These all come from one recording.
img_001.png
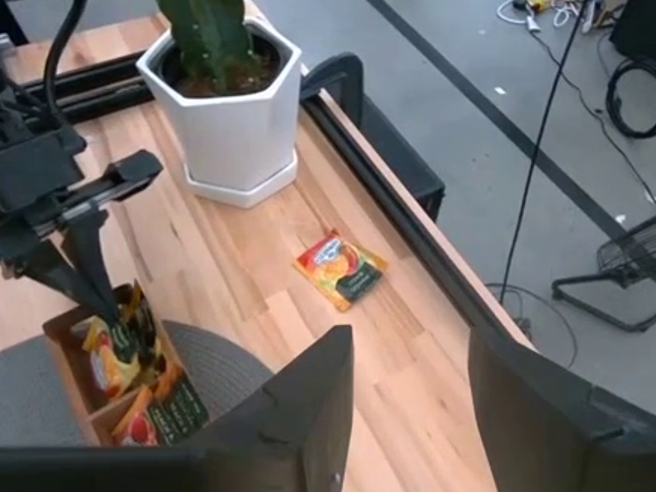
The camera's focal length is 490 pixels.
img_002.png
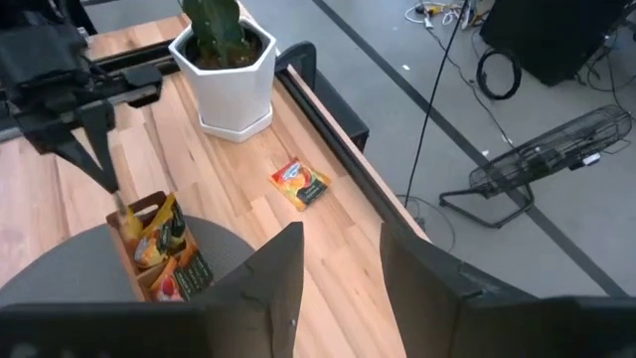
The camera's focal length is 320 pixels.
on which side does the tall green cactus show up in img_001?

left

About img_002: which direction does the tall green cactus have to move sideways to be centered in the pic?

right

